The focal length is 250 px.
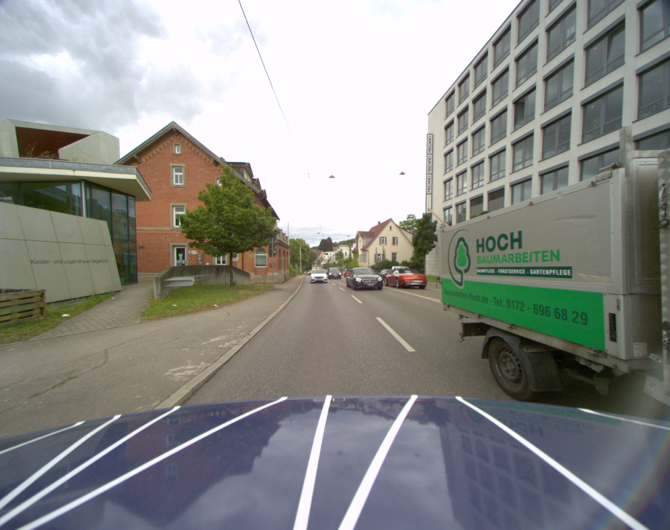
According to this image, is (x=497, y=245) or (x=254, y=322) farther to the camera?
(x=254, y=322)

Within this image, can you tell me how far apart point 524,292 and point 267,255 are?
2082 cm

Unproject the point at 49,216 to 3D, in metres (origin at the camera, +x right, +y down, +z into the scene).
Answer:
(-9.77, -1.66, 8.43)

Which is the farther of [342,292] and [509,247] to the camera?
[342,292]

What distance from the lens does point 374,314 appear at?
8.44m

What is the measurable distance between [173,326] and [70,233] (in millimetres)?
6186

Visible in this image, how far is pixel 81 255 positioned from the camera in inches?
369

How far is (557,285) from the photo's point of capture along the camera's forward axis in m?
2.18

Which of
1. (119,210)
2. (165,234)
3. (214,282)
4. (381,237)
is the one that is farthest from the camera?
(381,237)

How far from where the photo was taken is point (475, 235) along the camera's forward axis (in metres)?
3.16

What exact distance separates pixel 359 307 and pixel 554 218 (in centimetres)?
799

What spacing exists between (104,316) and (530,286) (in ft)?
34.0

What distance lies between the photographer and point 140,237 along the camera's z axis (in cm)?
2053

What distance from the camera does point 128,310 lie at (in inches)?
334

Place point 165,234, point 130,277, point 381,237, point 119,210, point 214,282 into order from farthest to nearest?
point 381,237 > point 165,234 > point 214,282 > point 130,277 > point 119,210

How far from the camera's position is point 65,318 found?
23.2 ft

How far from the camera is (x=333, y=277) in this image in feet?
121

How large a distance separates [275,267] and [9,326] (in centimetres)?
1625

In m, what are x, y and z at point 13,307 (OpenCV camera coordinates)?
(-7.69, 1.03, 5.84)

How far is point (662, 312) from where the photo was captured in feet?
4.93

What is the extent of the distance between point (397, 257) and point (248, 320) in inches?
2035

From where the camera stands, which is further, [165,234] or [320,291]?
[165,234]

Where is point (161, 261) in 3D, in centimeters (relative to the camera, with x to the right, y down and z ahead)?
(-1450, -29, 2080)
